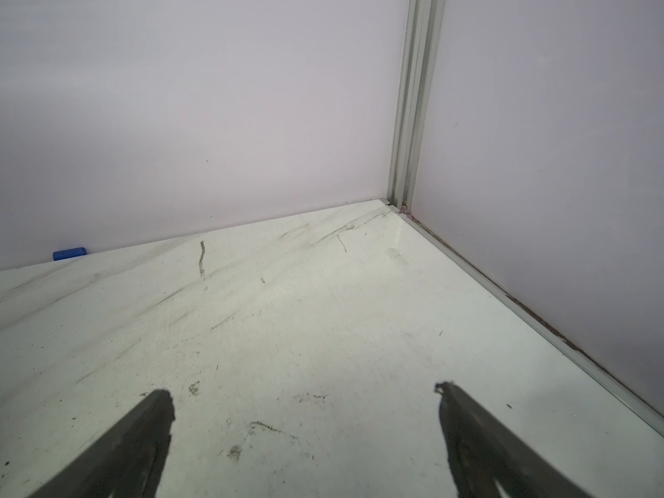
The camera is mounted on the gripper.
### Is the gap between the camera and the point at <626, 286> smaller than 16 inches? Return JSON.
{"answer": true}

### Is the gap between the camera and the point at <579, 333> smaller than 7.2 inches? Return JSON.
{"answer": false}

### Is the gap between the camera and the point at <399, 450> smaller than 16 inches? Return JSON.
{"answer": true}

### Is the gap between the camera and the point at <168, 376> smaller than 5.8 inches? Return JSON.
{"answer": false}

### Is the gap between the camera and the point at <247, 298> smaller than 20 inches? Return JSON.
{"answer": true}

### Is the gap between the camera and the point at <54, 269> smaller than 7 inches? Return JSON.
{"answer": false}

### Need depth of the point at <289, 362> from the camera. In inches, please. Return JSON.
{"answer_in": 8.9}

